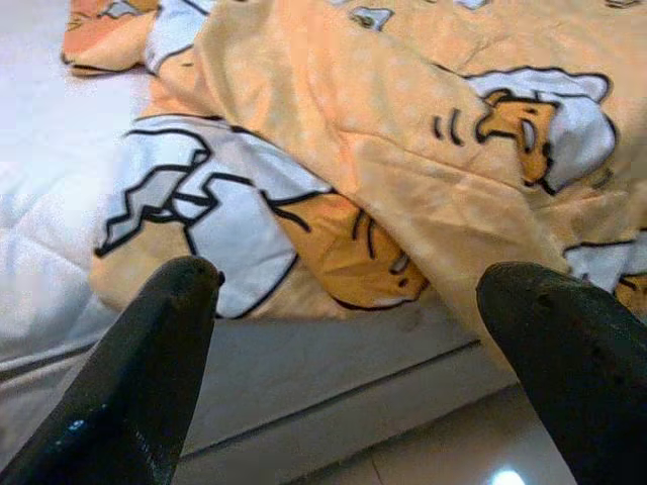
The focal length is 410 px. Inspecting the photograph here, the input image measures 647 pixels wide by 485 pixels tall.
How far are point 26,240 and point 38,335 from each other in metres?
0.076

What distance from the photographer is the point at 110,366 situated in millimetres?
61

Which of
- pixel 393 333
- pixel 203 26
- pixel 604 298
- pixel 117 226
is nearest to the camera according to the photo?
pixel 604 298

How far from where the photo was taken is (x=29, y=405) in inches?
13.01

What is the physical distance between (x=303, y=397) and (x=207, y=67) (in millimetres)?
365

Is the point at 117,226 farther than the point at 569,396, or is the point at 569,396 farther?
the point at 117,226

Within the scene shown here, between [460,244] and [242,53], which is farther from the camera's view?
[242,53]

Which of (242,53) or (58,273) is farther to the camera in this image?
(242,53)

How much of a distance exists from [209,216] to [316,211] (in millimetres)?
84

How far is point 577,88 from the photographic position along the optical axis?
40.4 cm

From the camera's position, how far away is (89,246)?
0.322 m

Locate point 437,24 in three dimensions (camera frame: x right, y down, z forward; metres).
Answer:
(0.138, -0.263, 0.495)

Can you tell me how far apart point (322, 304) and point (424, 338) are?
0.649 feet

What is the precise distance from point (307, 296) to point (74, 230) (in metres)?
0.195

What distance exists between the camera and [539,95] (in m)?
0.381

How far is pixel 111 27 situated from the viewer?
597mm

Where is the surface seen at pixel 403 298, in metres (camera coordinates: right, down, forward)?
(0.070, 0.051, 0.361)

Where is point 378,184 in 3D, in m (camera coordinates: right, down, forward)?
(0.043, -0.044, 0.323)

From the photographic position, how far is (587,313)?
0.224ft

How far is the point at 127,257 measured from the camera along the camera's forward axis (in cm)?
30.7

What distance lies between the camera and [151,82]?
412 millimetres

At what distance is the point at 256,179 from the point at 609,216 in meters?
0.362

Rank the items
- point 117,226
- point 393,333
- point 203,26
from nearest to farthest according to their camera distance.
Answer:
point 117,226, point 203,26, point 393,333
